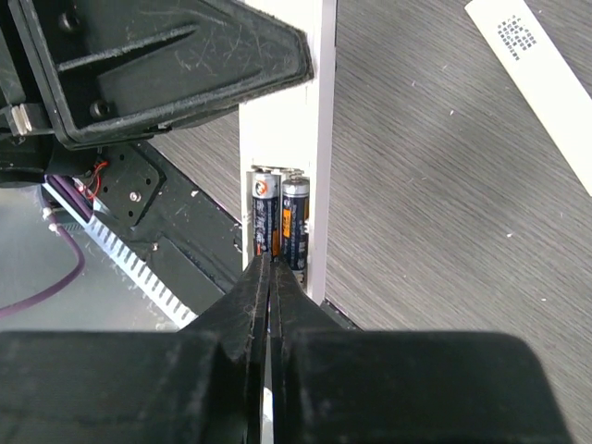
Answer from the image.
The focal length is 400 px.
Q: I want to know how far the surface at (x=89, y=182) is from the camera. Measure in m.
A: Roughly 0.405 metres.
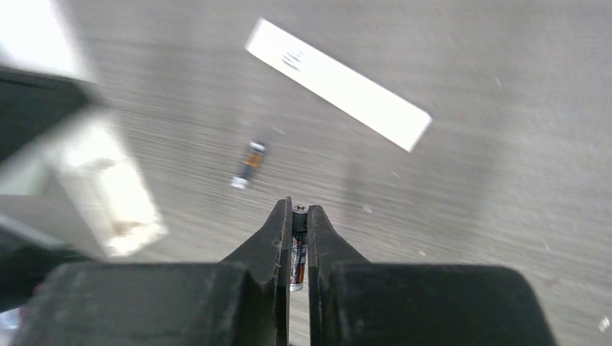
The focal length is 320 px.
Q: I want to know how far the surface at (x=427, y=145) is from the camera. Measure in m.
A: Roughly 0.227 metres.
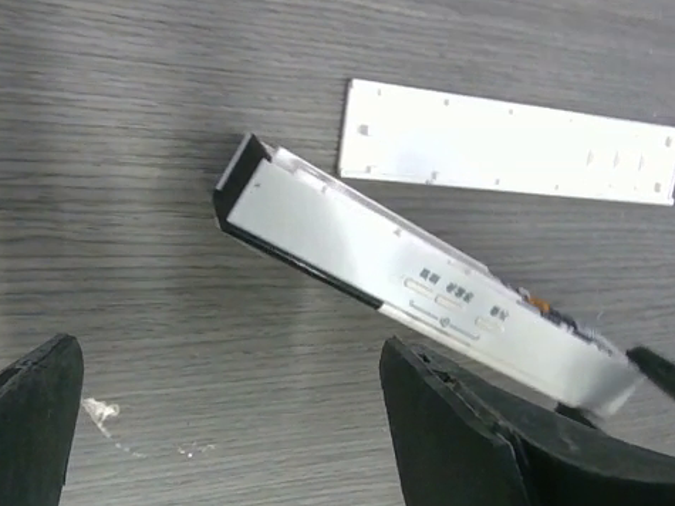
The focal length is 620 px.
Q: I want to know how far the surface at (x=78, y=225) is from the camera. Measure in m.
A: Roughly 0.160 metres.
